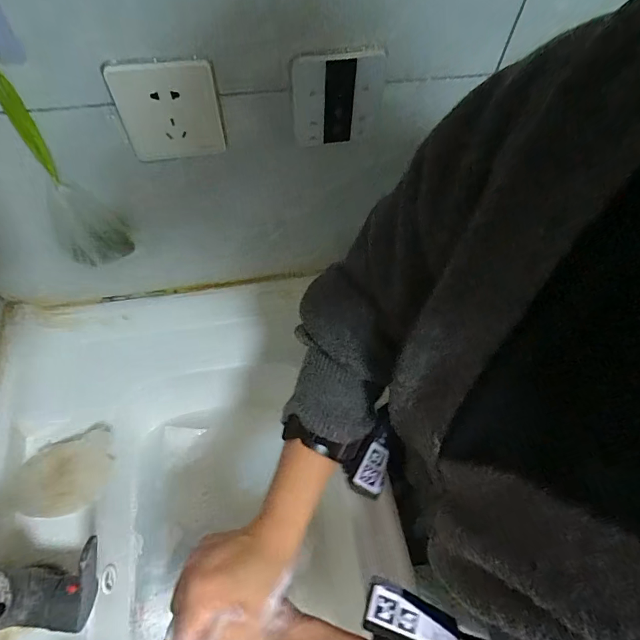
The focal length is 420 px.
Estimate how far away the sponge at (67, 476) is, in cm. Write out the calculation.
Opposite edges: (9, 501), (114, 456)
Real size ~ 14.0 cm
Apparent size = sqrt((114 - 9)**2 + (501 - 456)**2) = 114 px
Depth = focal length * real size / apparent size = 420 * 14.0 / 114 = 51.6 cm
